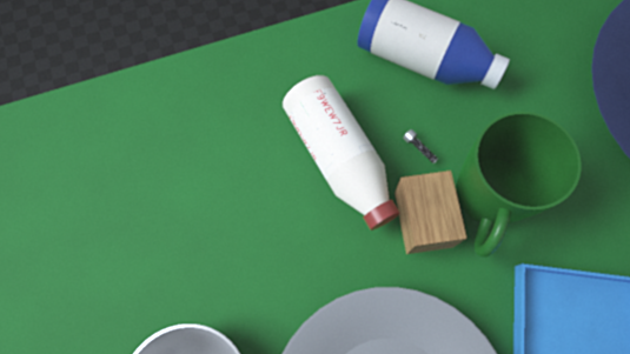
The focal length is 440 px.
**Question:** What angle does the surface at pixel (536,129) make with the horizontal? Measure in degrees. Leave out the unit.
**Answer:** 88

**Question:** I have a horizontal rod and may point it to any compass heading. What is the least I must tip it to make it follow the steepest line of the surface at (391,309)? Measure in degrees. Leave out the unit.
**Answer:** 22

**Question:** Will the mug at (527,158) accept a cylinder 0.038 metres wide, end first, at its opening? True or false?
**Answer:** True

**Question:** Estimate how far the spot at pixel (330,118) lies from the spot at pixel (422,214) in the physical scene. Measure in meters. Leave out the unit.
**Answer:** 0.116

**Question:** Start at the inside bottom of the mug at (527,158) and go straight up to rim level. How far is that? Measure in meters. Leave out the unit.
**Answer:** 0.080

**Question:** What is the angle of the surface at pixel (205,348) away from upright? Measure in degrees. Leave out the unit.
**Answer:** 46

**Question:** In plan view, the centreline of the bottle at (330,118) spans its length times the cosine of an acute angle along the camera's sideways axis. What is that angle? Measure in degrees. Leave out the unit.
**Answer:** 61

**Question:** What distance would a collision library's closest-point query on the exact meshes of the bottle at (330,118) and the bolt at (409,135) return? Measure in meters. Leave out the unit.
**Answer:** 0.040

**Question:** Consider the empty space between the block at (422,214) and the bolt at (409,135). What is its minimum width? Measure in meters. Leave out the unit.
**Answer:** 0.022

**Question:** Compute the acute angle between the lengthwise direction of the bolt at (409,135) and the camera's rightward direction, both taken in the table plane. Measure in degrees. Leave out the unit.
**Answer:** 49

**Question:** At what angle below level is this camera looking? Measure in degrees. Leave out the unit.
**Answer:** 71

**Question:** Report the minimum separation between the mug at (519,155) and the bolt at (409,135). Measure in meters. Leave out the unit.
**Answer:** 0.024

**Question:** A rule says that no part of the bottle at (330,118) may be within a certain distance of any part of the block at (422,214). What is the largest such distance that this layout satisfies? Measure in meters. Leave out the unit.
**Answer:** 0.004

